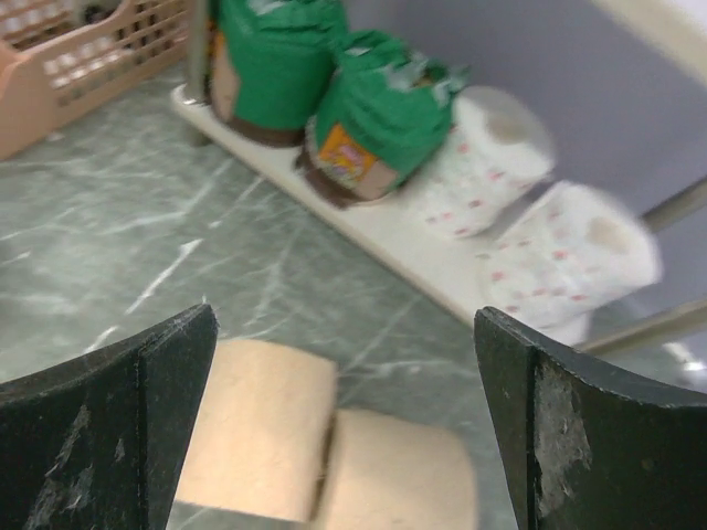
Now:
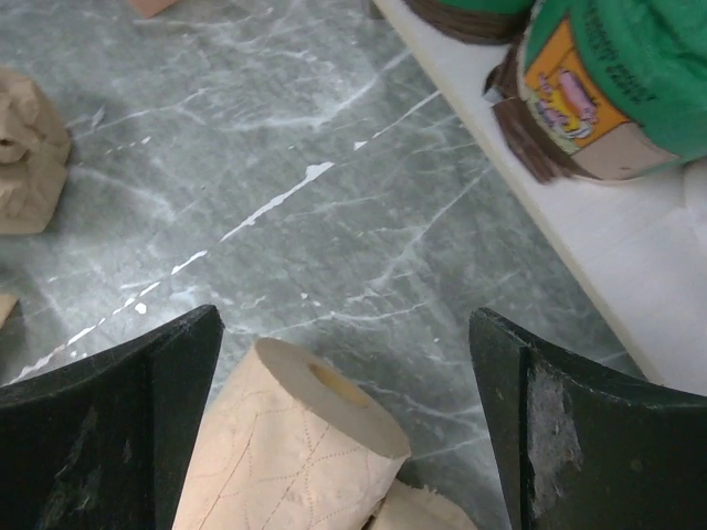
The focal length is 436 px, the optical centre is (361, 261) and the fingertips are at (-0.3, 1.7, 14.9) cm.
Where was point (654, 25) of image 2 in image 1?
[375, 117]
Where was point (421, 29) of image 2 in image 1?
[245, 142]
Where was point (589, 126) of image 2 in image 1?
[361, 167]
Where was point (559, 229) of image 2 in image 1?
[360, 230]
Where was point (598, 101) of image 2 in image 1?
[364, 152]
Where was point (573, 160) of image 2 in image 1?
[355, 191]
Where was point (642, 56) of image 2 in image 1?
[375, 130]
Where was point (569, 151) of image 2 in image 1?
[350, 187]
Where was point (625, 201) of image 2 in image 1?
[383, 211]
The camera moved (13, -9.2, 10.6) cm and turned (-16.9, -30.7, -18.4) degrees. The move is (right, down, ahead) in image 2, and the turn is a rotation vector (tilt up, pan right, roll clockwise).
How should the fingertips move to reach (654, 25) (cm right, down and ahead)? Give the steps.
Match in image 1: (375, 117)
Lens distortion: small
With the camera's turn undone = (375, 117) rotated by (16.9, 30.7, 18.4) degrees = (765, -41)
Disparity in x = 765 - 654 = 111 px
Pixels from centre = 765 - 361 = 404 px
Depth = (focal length × move right - pixels from centre × move ahead) / disparity = (436 × 13 - 404 × 10.6) / 111 = (5668 - 4282.4) / 111 = 1385.6 / 111 = 12.5 cm
Right of the camera ≈ 8.5 cm
Down from the camera ≈ -6.9 cm
From the fingertips = (right, down, depth) - fingertips = (8.5, -6.9, 12.5) - (-0.3, 1.7, 14.9) = (8.8, -8.6, -2.4) cm
If I closed now, would that point be between the fingertips? no
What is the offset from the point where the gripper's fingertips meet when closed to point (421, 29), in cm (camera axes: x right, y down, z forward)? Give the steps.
Match in image 1: (245, 142)
Lens distortion: small
With the camera's turn undone = (245, 142) rotated by (16.9, 30.7, 18.4) degrees = (559, -16)
Disparity in x = 559 - 421 = 138 px
Pixels from centre = 559 - 361 = 198 px
Depth = (focal length × move right - pixels from centre × move ahead) / disparity = (436 × 13 - 198 × 10.6) / 138 = (5668 - 2098.8) / 138 = 3569.2 / 138 = 25.9 cm
Right of the camera ≈ 3.6 cm
Down from the camera ≈ -14.0 cm
From the fingertips = (right, down, depth) - fingertips = (3.6, -14.0, 25.9) - (-0.3, 1.7, 14.9) = (3.9, -15.7, 11.0) cm
If I closed now, would that point be between the fingertips? no
